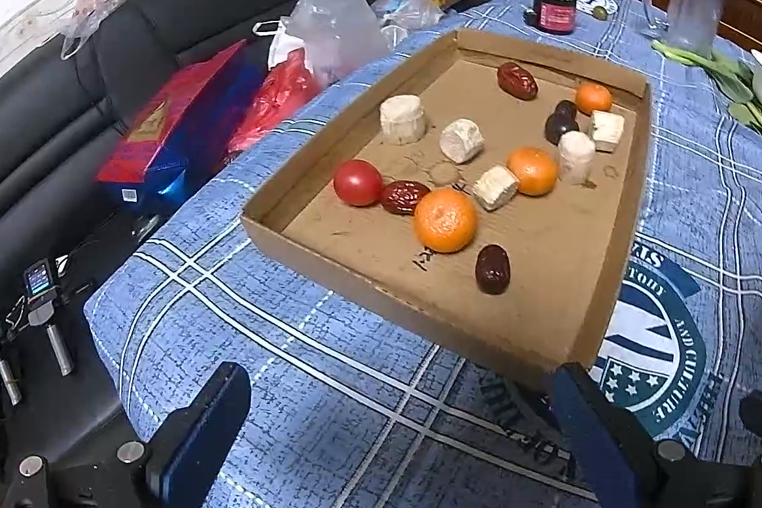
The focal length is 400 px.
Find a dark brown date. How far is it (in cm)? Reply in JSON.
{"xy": [492, 263], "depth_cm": 20.9}
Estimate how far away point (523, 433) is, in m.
0.17
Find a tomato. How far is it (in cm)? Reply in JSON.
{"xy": [358, 180], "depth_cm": 24.5}
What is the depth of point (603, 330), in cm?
16.1
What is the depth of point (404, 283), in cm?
22.5
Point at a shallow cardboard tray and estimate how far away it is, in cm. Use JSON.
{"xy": [568, 242], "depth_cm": 23.3}
